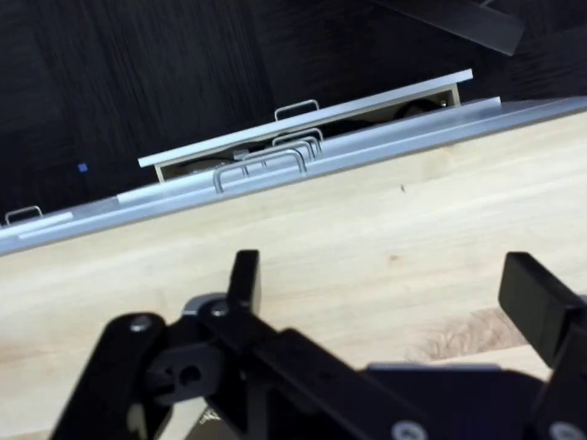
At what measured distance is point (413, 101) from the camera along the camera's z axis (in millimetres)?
1027

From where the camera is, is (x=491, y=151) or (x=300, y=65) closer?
(x=491, y=151)

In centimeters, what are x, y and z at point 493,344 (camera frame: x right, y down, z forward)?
(18.2, 11.4, 40.6)

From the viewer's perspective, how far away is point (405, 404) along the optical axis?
0.247 ft

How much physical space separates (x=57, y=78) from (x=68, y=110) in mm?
94

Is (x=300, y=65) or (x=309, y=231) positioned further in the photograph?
(x=300, y=65)

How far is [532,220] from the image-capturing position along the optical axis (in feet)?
1.245

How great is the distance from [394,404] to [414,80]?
1250mm

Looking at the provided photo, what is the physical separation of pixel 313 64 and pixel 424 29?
1.000 ft

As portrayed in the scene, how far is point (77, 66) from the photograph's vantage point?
4.335 ft

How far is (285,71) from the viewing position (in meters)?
1.252

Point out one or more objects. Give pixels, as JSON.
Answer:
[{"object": "cup", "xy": [209, 430]}]

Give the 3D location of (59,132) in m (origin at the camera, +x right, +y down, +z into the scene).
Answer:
(-0.710, -0.267, 1.373)

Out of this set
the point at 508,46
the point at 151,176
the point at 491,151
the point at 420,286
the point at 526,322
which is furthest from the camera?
the point at 151,176

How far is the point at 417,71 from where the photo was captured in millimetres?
1209

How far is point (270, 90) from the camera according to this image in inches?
49.93

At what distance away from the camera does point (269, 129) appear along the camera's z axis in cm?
103.0
